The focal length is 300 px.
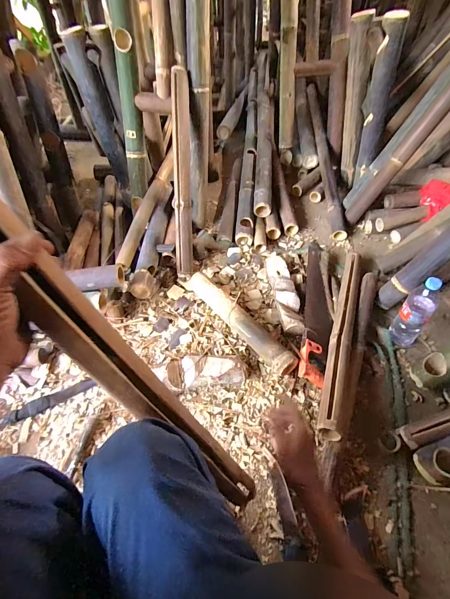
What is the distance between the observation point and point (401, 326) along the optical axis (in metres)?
0.840

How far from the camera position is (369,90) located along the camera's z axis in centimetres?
107.2

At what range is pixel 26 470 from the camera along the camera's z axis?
0.981 feet

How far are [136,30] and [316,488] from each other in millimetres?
1445

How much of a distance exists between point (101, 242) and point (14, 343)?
91.7 centimetres

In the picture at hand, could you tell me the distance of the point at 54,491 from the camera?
30.9cm

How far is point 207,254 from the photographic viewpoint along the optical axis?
112.8 cm

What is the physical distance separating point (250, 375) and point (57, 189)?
94.1cm

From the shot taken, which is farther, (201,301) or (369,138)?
(369,138)

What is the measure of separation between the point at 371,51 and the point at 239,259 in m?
0.822

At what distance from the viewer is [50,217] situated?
1.071m

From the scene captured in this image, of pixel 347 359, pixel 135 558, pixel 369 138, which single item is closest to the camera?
pixel 135 558

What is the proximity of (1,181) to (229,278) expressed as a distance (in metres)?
0.689

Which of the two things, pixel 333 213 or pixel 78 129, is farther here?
pixel 78 129

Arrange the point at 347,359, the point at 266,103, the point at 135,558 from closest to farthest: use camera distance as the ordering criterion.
1. the point at 135,558
2. the point at 347,359
3. the point at 266,103

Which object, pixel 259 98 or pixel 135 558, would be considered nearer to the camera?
pixel 135 558

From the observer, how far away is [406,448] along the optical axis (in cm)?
68.6

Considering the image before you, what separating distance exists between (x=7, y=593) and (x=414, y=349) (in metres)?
0.941

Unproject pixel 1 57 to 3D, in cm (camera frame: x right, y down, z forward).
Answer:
(-66.1, -71.5, 88.6)

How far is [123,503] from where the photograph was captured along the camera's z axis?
282mm

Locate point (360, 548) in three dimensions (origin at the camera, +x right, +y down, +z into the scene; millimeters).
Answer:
(257, 473, 584)

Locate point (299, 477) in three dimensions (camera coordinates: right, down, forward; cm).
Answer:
(10.9, 26.2, 45.0)

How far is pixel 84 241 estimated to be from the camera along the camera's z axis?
1.081 meters
